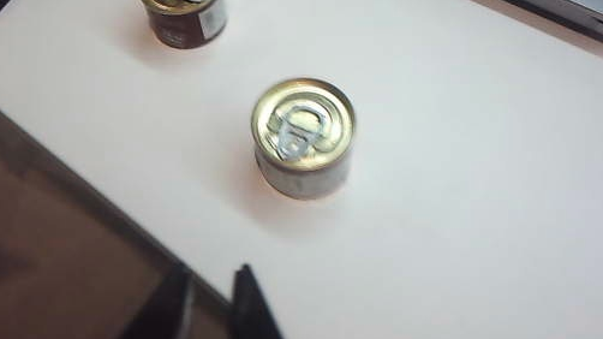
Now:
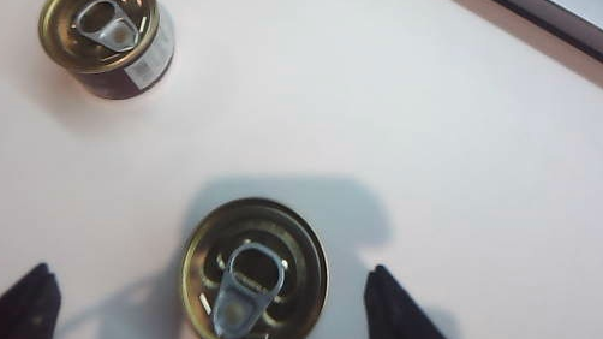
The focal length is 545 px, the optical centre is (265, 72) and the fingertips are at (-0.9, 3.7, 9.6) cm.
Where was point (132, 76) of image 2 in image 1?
[202, 23]
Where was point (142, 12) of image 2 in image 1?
out of view
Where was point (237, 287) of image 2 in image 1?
[293, 131]
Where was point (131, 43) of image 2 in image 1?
out of view
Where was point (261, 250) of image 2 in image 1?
[308, 109]
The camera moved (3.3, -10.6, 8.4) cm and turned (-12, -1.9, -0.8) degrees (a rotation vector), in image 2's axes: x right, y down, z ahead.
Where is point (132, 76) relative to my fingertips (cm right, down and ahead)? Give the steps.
In image 1: (202, 23)
Lens distortion: small
With the camera's turn undone = (202, 23) rotated by (12, 1.9, 0.8) degrees = (220, -96)
Disparity in y = -96 - 76 = -172 px
Pixels from centre = -96 - 72 = -168 px
Depth = (focal length · move down - pixels from centre · move ahead) / disparity = (545 · (-10.6) - (-168) · 8.4) / (-172) = (-5777 - (-1411.2)) / (-172) = -4365.8 / (-172) = 25.4 cm
Right of the camera = (x - centre x) · depth / focal length = (132 - 265) · 25.4 / 545 = -6.2 cm
Down from the camera = (y - centre y) · depth / focal length = (76 - 72) · 25.4 / 545 = 0.2 cm
Offset = (right, down, depth) - fingertips = (-6.2, 0.2, 25.4) - (-0.9, 3.7, 9.6) = (-5.3, -3.5, 15.8) cm
Would the fingertips close on that exact spot? no
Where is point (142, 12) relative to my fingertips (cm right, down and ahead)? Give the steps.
In image 1: out of view, so can't triangulate
Depth ≈ 24.8 cm
Right of the camera = (x - centre x) · depth / focal length = (142 - 265) · 24.8 / 545 = -5.6 cm
Down from the camera = (y - centre y) · depth / focal length = (12 - 72) · 24.8 / 545 = -2.7 cm
Offset = (right, down, depth) - fingertips = (-5.6, -2.7, 24.8) - (-0.9, 3.7, 9.6) = (-4.7, -6.4, 15.2) cm
Would the fingertips close on that exact spot? no
